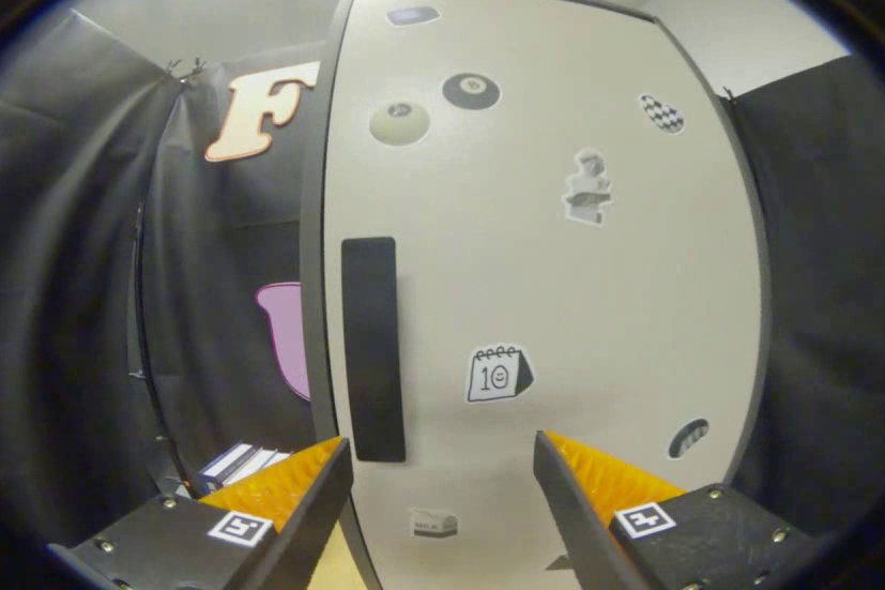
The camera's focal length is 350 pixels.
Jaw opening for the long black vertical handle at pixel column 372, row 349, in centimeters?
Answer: 3.2 centimeters
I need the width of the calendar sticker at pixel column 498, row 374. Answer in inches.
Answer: 1.6 inches
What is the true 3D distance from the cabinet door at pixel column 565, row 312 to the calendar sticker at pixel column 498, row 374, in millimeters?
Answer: 63 millimeters
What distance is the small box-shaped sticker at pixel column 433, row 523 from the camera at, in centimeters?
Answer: 22.7 centimeters
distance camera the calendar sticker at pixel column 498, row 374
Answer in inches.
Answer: 8.6 inches
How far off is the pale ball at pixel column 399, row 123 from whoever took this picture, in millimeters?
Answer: 210 millimeters
